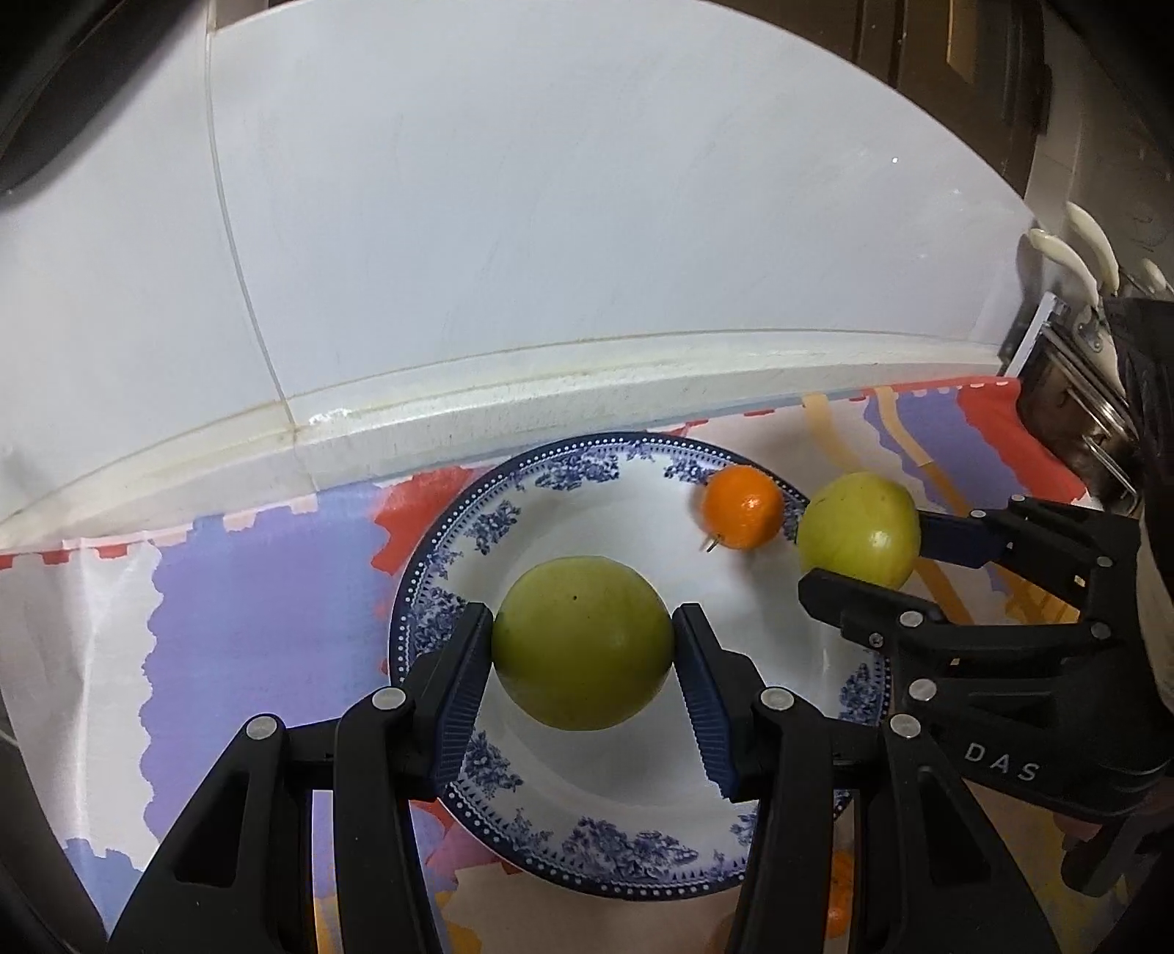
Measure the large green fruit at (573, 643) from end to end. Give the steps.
True span: about 4.5 cm
Edges: (492, 643), (673, 643)
Apparent span = 673 - 492 = 181 px
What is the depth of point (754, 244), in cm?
20.2
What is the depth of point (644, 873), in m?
0.11
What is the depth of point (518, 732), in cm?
15.1
